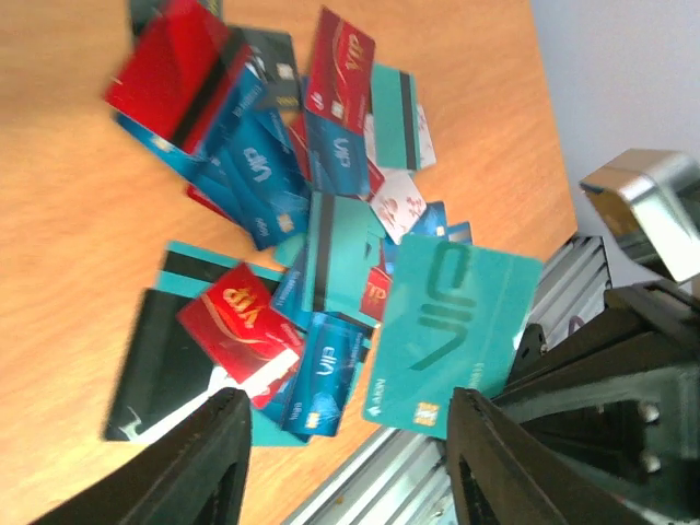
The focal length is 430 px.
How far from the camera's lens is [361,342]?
0.340m

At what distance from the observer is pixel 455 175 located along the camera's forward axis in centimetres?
41.3

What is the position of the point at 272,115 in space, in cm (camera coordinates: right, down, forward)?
(-5.0, -9.7, 28.8)

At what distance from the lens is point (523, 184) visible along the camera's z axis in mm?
490

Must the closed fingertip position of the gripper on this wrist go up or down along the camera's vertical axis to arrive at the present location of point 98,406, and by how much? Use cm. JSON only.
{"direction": "down", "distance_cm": 4.6}

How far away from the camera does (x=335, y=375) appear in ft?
1.061

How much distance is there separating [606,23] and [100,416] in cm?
60.9

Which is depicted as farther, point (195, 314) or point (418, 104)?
point (418, 104)

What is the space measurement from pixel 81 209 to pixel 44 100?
0.184ft

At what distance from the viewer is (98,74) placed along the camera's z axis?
227 mm

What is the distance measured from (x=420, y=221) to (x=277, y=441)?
8.44 inches

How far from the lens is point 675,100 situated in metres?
0.473

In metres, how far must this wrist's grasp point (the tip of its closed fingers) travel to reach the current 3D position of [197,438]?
0.036

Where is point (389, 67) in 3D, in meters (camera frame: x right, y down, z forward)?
(0.036, -0.161, 0.357)

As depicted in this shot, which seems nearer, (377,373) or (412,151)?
(377,373)

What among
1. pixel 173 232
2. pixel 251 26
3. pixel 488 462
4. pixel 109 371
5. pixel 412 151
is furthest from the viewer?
pixel 412 151

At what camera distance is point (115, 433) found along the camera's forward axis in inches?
9.21

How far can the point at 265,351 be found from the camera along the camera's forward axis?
0.942 ft

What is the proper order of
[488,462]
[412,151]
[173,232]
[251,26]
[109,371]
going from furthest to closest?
1. [412,151]
2. [251,26]
3. [173,232]
4. [109,371]
5. [488,462]

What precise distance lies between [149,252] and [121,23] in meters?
0.127

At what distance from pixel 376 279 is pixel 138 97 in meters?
0.210

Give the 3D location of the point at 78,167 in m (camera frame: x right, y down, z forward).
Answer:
(-0.141, -0.048, 0.222)

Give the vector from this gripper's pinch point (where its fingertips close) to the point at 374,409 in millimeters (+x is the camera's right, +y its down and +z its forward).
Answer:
(12, 32, 91)

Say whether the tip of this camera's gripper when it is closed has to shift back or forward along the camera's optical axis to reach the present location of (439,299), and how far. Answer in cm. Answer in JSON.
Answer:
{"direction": "forward", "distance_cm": 7.6}

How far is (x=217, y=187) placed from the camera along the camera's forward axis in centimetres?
26.6

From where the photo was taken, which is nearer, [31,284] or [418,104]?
[31,284]
